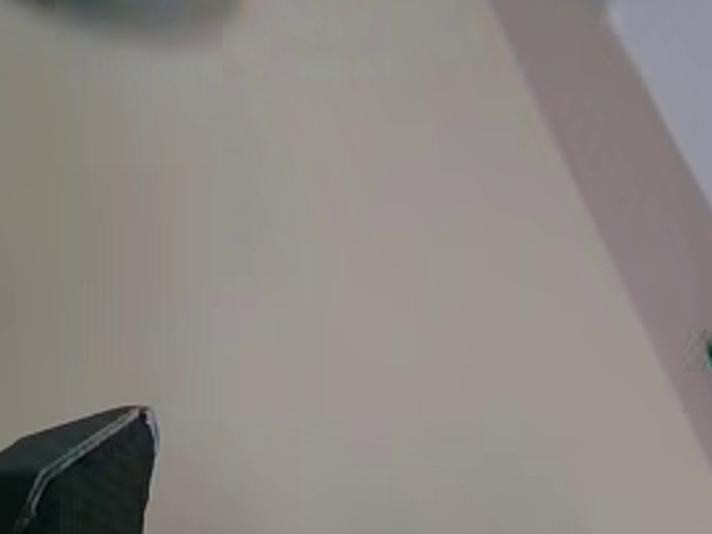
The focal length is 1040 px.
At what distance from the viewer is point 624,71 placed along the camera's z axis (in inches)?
31.45

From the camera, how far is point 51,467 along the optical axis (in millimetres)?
76

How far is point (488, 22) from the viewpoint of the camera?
2.176ft

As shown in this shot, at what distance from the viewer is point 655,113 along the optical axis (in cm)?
79.8

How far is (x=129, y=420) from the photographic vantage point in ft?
0.310

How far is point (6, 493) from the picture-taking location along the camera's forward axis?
72mm

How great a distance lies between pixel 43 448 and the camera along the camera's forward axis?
0.266ft
